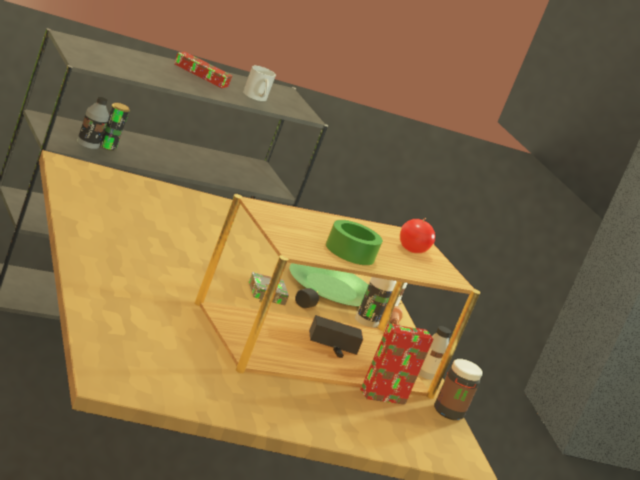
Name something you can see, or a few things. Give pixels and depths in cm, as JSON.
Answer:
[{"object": "bottle", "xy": [374, 302], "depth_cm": 371.6}]

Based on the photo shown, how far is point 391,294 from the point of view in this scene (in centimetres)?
369.7

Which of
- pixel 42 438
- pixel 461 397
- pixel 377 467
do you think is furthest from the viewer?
pixel 42 438

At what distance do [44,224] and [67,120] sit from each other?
0.334 metres

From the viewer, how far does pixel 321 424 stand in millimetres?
3212

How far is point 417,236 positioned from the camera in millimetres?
3458

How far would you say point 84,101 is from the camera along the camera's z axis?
6846 mm

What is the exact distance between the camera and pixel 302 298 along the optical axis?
369.4cm

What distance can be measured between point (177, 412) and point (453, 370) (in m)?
0.659

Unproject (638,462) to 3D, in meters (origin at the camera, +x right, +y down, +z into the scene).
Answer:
(1.051, 0.734, 5.442)

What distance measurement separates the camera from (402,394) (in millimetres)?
3415

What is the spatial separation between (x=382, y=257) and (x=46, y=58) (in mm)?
4084

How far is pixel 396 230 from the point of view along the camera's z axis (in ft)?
11.784

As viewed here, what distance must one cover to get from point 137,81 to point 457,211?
2.876 meters

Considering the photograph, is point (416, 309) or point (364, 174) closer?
point (416, 309)

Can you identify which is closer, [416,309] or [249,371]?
[249,371]

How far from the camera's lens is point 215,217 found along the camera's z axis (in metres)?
4.016

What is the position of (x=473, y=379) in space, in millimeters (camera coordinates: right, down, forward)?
(317, 288, 3411)
